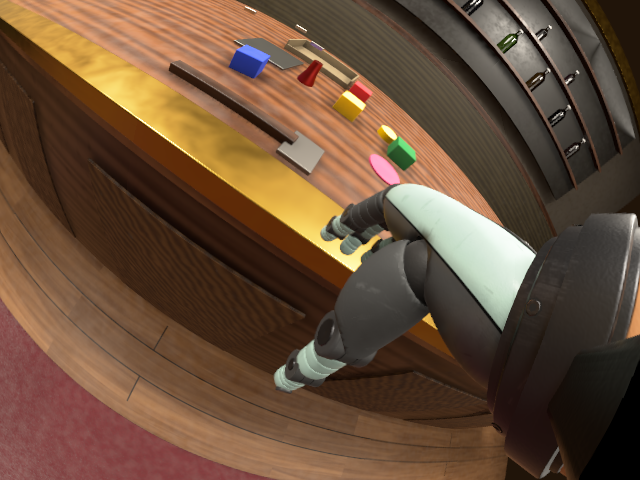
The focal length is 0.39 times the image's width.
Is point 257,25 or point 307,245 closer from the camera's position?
point 307,245

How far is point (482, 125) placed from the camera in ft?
5.633

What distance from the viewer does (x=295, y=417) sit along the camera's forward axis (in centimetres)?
98.1

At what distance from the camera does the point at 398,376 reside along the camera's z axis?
528 millimetres

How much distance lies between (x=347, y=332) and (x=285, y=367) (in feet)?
0.183

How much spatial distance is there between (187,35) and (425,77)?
1.938 meters

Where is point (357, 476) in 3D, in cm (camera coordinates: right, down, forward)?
(20.7, 130.9, 92.7)

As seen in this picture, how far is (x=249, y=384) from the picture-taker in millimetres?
960

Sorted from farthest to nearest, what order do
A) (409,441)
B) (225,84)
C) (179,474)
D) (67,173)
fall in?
(409,441)
(179,474)
(67,173)
(225,84)

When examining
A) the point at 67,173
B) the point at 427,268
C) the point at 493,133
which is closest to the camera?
the point at 427,268

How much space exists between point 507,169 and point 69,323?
3.295 metres

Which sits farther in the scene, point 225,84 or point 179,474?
point 179,474

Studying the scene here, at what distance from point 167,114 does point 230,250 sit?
22.0 centimetres

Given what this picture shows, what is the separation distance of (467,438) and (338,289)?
2473 millimetres

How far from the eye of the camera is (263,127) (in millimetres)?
312

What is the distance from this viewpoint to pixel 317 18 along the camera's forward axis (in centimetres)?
148.8

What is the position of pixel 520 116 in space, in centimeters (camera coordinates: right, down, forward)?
(165.5, -101.9, 140.6)

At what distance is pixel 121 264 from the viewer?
0.597m

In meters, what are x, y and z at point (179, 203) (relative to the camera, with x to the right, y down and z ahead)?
(-0.204, -0.053, 0.320)

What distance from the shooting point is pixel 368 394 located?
74.6cm

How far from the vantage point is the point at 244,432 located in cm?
82.4

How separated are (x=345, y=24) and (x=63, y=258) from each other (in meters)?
2.410

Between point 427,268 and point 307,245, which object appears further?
point 307,245
